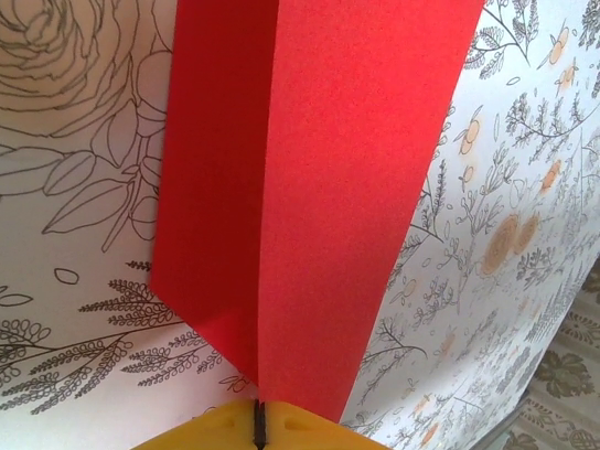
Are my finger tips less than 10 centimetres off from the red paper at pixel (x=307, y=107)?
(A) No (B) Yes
(B) Yes

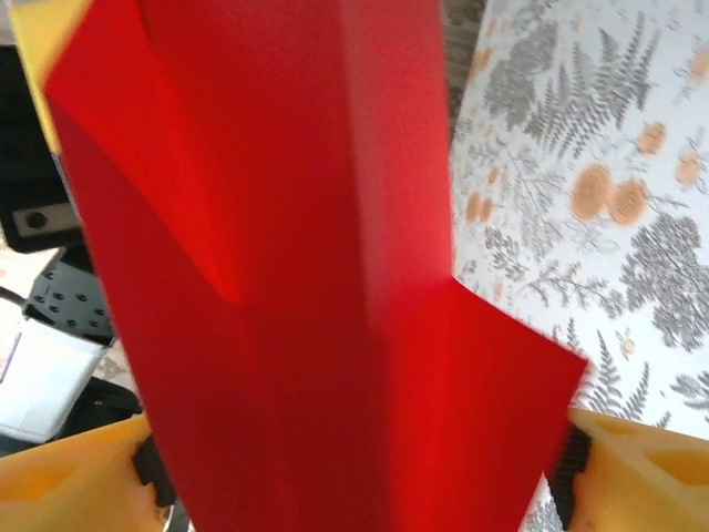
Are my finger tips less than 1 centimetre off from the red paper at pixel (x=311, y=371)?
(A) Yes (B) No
(B) No

